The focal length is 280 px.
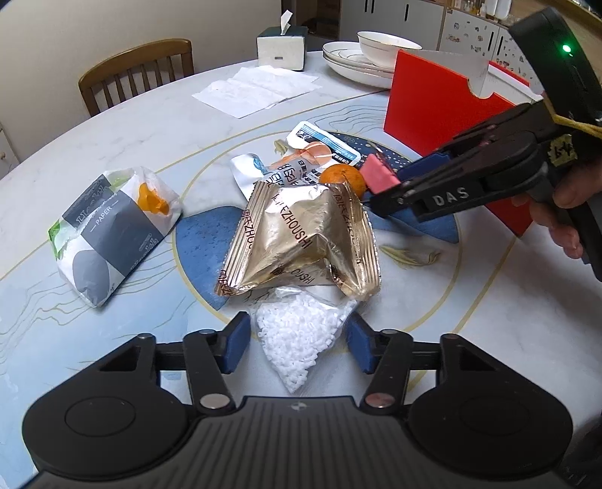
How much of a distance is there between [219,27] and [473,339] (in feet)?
4.309

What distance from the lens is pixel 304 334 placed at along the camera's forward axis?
0.136 meters

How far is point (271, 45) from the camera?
0.407m

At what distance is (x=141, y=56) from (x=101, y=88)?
0.640 feet

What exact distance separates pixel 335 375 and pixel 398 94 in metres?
0.286

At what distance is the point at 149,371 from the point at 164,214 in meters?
0.157

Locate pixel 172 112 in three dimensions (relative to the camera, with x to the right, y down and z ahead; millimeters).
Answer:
(-187, -206, 352)

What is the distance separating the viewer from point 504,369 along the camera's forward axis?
6.2cm

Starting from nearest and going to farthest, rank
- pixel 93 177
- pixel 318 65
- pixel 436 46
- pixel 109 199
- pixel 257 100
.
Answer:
pixel 109 199 → pixel 93 177 → pixel 257 100 → pixel 318 65 → pixel 436 46

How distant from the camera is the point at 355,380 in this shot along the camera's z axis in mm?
148

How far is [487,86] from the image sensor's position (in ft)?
1.179

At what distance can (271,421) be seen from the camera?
0.176 ft

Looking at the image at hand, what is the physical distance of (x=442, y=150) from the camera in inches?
8.00

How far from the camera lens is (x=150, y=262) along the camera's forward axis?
0.640ft

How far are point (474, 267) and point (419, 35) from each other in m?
2.183

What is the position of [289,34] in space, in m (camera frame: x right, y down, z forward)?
(-0.016, -0.385, 0.394)

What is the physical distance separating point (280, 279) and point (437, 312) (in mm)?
109

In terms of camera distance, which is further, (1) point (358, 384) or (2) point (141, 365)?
(1) point (358, 384)

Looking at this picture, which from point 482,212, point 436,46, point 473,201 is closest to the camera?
point 473,201

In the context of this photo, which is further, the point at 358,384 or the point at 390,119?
the point at 390,119

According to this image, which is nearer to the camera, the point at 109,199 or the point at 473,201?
the point at 473,201

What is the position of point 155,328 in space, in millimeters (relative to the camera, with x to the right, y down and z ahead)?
(-93, 51, 164)

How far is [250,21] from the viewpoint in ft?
3.053
